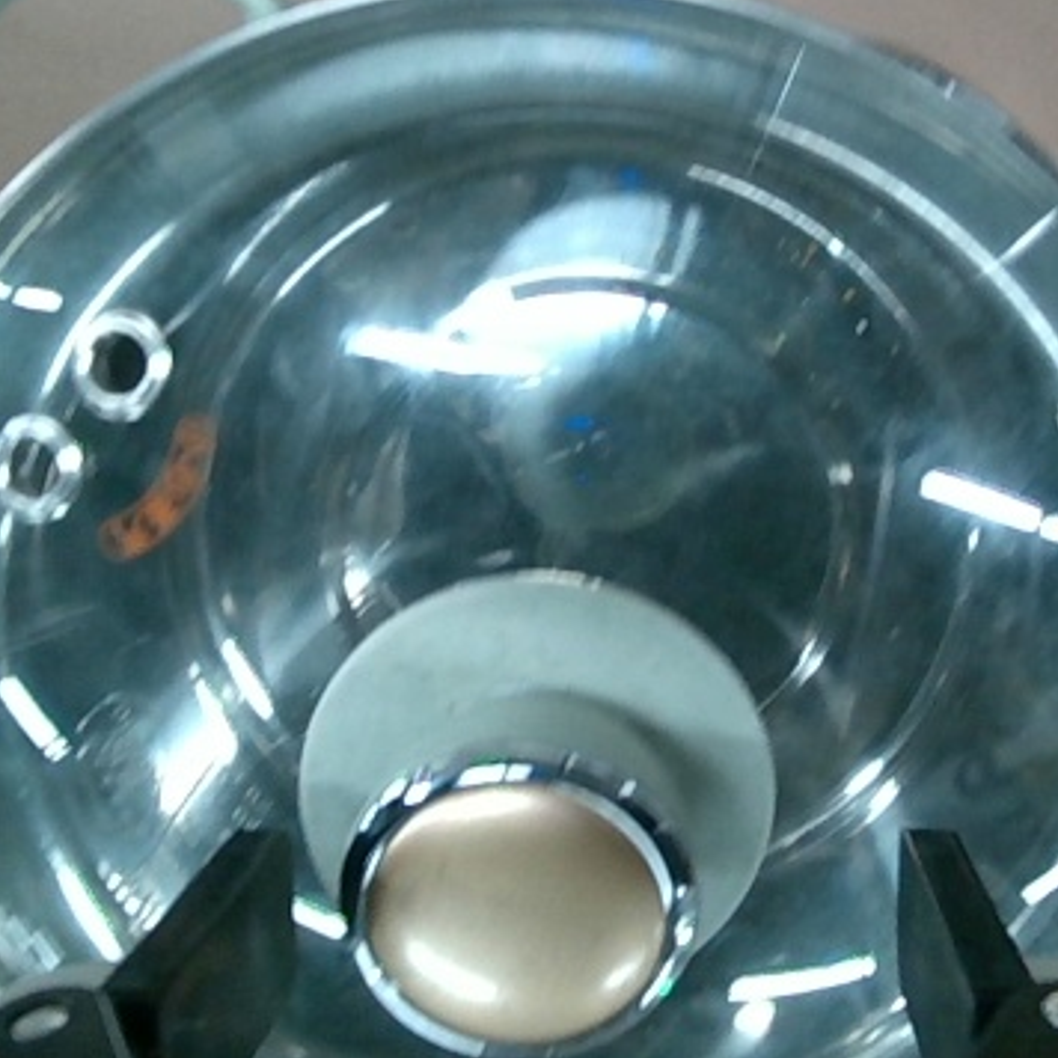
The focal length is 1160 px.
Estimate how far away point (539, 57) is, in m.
0.176
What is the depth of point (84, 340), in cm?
19.3
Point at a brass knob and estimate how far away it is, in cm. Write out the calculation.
Position in the image: (518, 901)
Endpoints: (418, 808), (621, 1012)
Apparent size = √((621 - 418)² + (1012 - 808)²) = 288 px
Physical size ≈ 3.7 cm
Distance from the camera = focal length × physical size / apparent size = 1160 × 3.7 / 288 = 14.9 cm
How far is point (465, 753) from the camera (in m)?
0.145
